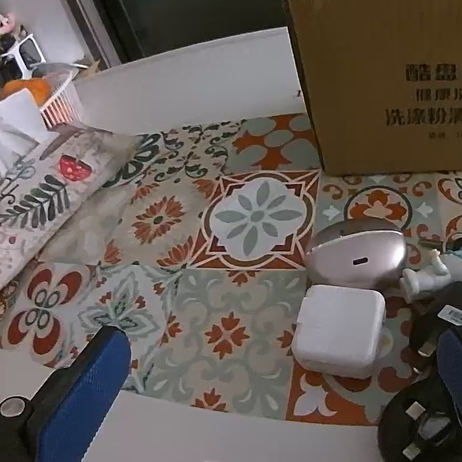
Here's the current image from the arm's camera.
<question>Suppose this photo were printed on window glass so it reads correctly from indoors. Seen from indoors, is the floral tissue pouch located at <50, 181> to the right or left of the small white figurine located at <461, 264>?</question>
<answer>Left</answer>
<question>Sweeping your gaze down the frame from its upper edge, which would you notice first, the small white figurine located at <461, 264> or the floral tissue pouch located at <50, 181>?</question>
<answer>The floral tissue pouch</answer>
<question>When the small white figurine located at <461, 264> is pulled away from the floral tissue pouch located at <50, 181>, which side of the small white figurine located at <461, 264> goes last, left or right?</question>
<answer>Left</answer>
